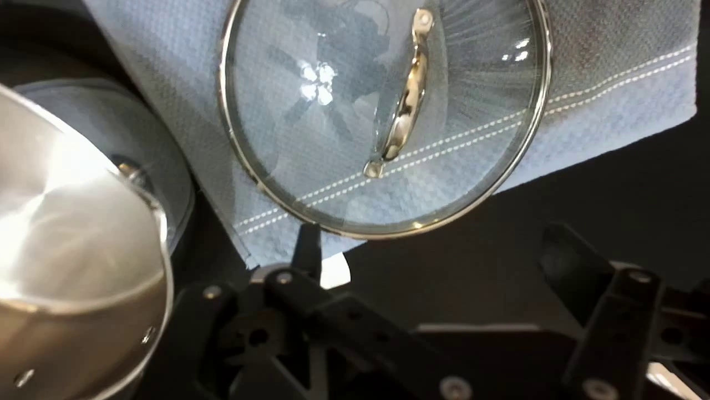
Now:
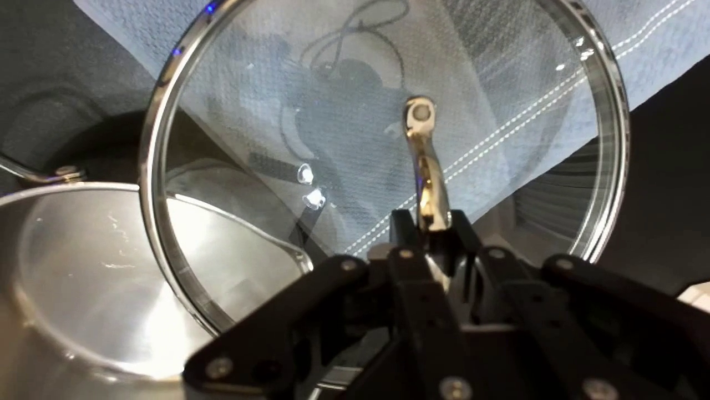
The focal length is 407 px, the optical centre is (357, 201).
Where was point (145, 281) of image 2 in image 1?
[17, 193]
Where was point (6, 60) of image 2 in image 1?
out of view
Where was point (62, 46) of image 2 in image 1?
out of view
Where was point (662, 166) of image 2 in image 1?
[587, 231]
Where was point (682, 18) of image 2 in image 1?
[639, 87]
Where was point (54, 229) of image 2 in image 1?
out of view
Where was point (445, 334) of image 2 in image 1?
on the gripper
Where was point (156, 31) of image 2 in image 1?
out of view
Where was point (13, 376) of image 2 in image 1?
out of view
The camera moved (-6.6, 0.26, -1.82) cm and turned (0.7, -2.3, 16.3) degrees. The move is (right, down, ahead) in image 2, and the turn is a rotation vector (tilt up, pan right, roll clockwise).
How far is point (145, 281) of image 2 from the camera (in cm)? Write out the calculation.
Same point in image 1: (17, 193)
Lens distortion: small
Without the rotation = (17, 193) rotated by (-0.7, 2.3, -16.3) degrees = (55, 289)
Shift in x = 55 - 145 = -90 px
Pixels from centre = 55 - 357 = -302 px
Depth = (focal length × move right - pixels from centre × move ahead) / shift = (407 × (-6.6) - (-302) × (-1.82)) / (-90) = (-2686.2 - 549.64) / (-90) = -3235.84 / (-90) = 36.0 cm
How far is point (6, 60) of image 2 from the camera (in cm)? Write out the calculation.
Same point in image 1: out of view, so can't triangulate
Estimated depth ≈ 27.9 cm
